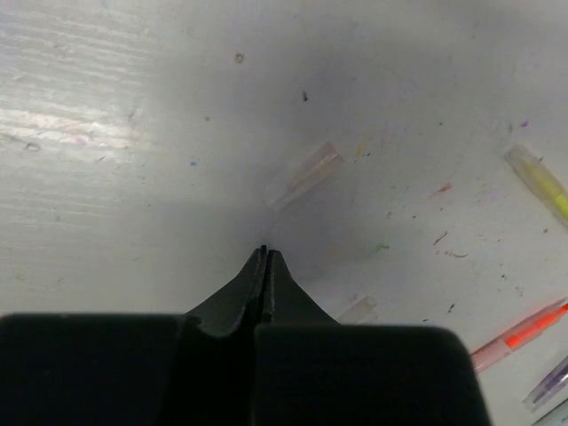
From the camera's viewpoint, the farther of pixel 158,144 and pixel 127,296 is pixel 127,296.
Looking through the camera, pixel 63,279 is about 139 mm away.
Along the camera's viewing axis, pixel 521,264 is 189 mm out.
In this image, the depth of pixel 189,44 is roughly 110 mm.
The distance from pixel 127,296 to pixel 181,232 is 39 mm.
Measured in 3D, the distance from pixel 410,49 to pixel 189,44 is 77 mm.
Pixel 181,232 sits 140 mm from the camera.
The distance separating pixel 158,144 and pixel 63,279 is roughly 70 mm.
